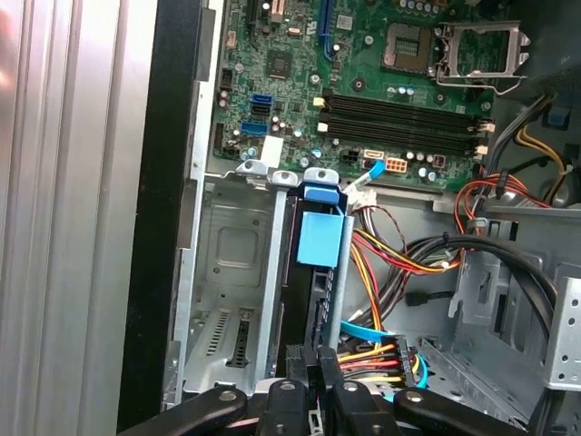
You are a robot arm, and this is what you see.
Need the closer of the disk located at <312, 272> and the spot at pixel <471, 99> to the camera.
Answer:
The disk located at <312, 272> is closest.
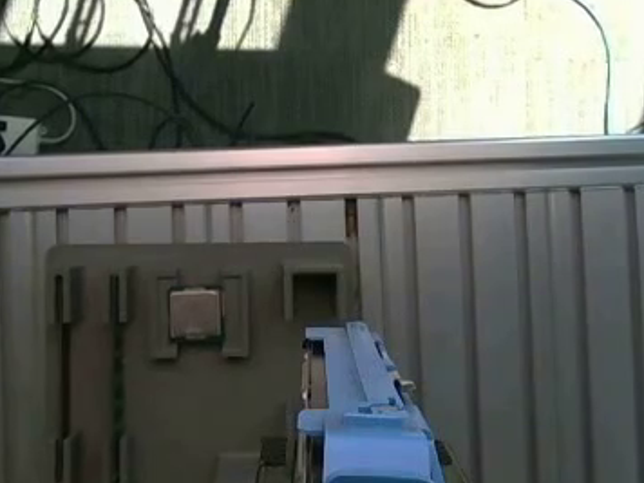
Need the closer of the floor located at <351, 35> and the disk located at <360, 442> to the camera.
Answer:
The disk is closest.
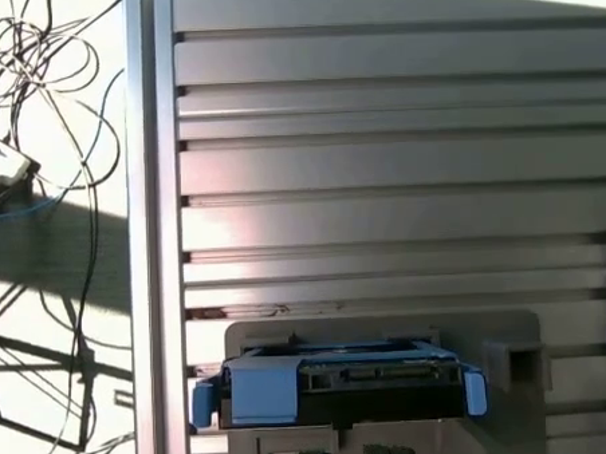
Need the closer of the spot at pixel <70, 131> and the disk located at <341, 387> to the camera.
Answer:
The disk located at <341, 387> is closest.
